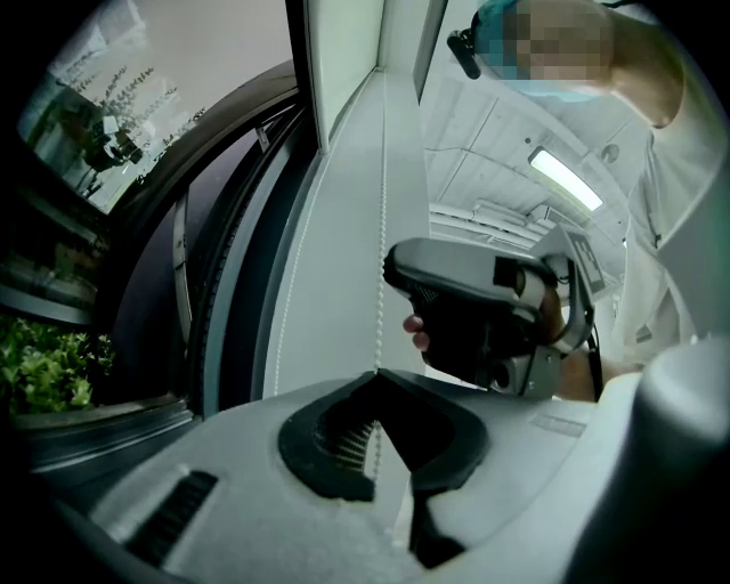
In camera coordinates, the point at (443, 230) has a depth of 187 cm.
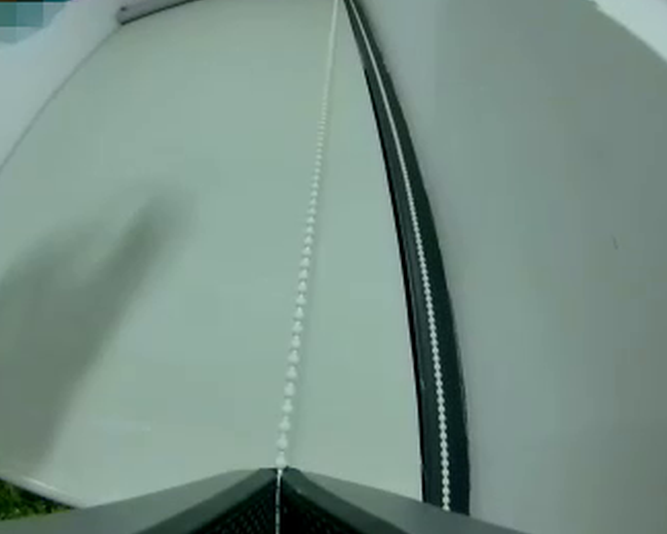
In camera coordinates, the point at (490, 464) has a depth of 17 cm.
